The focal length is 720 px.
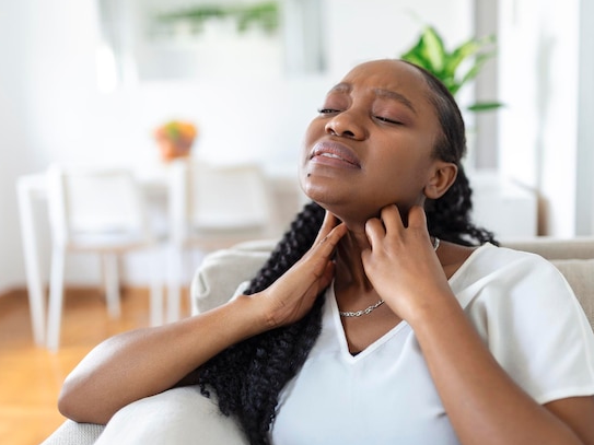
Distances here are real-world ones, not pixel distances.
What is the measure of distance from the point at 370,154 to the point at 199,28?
10.7 feet

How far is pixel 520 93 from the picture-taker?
245 centimetres

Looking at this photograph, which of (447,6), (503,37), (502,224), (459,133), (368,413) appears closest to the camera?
(368,413)

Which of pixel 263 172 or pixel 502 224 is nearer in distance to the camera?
pixel 502 224

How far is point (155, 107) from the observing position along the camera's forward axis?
408cm

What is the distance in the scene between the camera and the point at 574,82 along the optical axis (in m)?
1.67

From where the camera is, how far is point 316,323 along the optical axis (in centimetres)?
109

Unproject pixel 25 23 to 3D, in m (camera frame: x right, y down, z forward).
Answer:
(-1.53, -1.13, 4.10)

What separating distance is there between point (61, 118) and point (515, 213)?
2.94 meters

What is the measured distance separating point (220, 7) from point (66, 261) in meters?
1.73

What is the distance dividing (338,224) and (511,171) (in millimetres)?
1714

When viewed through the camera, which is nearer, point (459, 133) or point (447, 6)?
point (459, 133)

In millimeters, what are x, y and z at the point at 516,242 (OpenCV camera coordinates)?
(420, 38, 1362)

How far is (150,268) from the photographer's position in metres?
4.18

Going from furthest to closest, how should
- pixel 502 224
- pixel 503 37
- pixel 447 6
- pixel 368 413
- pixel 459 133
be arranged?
pixel 447 6 → pixel 503 37 → pixel 502 224 → pixel 459 133 → pixel 368 413

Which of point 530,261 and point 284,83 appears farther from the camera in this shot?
point 284,83

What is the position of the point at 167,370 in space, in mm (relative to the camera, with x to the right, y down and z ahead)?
(-187, 215, 1049)

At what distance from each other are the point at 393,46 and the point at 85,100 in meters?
1.76

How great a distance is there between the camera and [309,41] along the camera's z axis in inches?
155

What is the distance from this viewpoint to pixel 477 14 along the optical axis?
3.43m

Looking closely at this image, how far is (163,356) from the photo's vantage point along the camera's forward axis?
1.05 metres

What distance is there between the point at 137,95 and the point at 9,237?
113 centimetres

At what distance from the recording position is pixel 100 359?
42.8 inches
